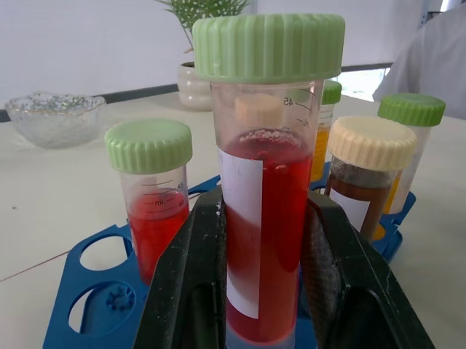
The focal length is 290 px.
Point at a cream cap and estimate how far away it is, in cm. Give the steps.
Location: (374, 143)
Edges: (330, 132), (413, 154)
Apparent size = √((413 - 330)² + (154 - 132)²) = 86 px
True size ≈ 3.4 cm
Distance = focal length × true size / apparent size = 290 × 3.4 / 86 = 11.5 cm
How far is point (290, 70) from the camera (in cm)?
5.7
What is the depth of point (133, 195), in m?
0.121
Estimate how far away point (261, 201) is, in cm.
7.0
